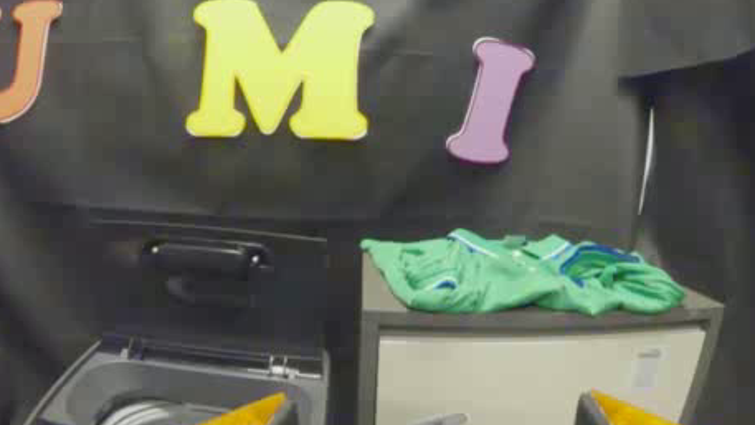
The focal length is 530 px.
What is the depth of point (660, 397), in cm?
51.7
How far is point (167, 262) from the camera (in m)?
0.690
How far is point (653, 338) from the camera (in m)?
0.505
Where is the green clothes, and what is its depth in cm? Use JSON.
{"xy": [534, 270], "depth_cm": 55.9}
